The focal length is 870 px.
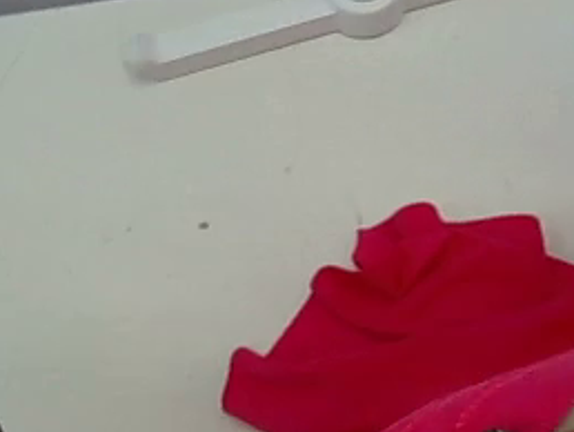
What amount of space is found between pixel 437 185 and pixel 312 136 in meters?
0.101

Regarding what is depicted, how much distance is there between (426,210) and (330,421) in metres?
0.162

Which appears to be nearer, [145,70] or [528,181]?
[528,181]

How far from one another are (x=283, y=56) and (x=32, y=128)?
20.5cm

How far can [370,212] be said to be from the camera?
24.72 inches

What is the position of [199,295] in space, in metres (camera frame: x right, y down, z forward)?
(-0.062, 0.057, 0.615)

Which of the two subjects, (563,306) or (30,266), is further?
(30,266)

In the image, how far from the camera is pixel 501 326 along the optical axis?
54.5cm

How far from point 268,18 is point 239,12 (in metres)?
0.024

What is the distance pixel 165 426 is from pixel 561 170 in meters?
0.327

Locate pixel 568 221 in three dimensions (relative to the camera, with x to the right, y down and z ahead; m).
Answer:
(0.193, 0.005, 0.605)

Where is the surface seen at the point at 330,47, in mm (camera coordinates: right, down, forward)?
(33, -127, 700)

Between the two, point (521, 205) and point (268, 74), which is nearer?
point (521, 205)

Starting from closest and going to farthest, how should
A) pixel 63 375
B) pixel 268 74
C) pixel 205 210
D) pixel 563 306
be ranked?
pixel 563 306 → pixel 63 375 → pixel 205 210 → pixel 268 74

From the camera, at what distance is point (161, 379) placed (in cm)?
58.8

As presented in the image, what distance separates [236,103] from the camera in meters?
0.687

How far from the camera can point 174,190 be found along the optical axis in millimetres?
657

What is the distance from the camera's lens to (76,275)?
0.634 metres

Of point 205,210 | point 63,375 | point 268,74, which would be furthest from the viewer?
point 268,74

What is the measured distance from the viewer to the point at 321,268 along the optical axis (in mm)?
598

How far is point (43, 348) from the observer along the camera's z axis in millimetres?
610

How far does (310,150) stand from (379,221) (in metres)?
0.080

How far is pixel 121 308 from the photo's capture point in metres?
0.617
